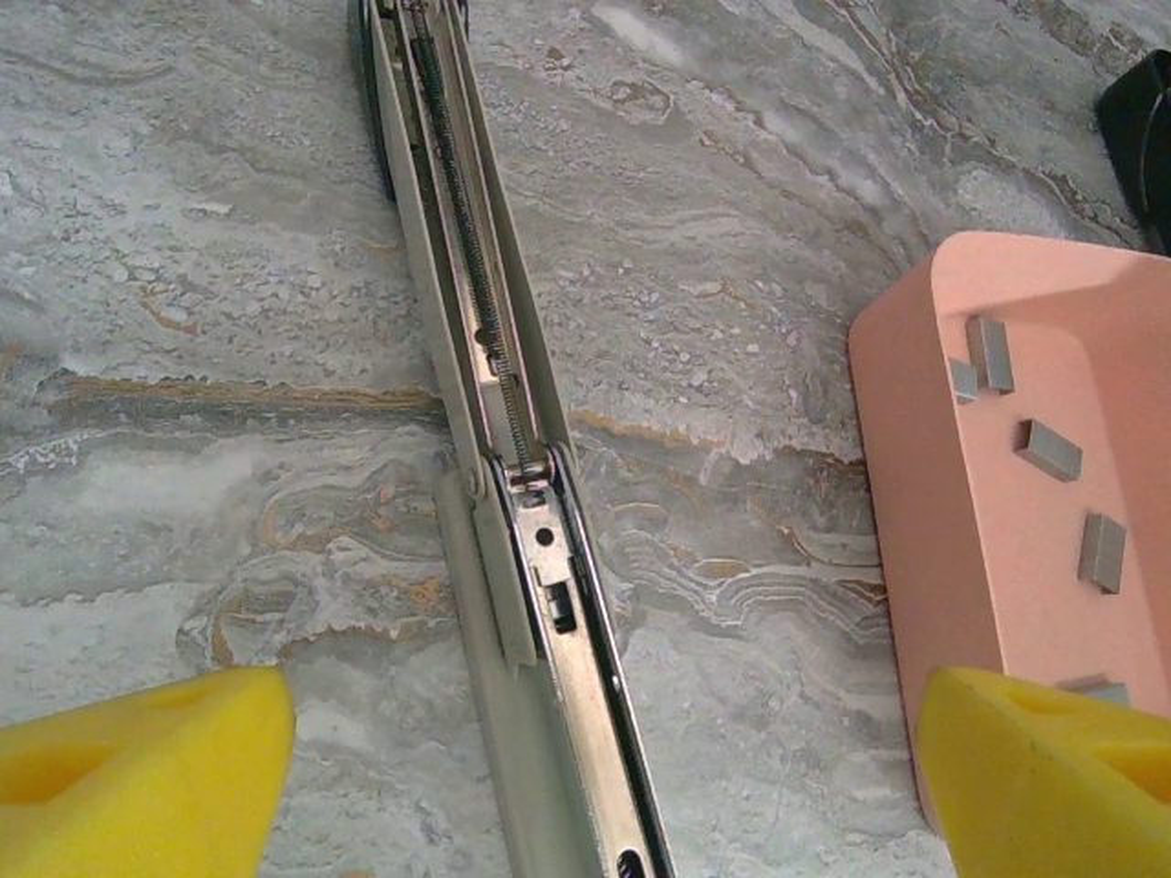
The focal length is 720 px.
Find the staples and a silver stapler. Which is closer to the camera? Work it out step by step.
Staples: pixel (1049, 449), depth ≈ 24.9 cm
Silver stapler: pixel (504, 456), depth ≈ 16.0 cm
Compare the depths: 16.0 < 24.9
Answer: silver stapler
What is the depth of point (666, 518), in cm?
19.9
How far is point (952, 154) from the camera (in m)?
0.278
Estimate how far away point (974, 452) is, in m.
0.242
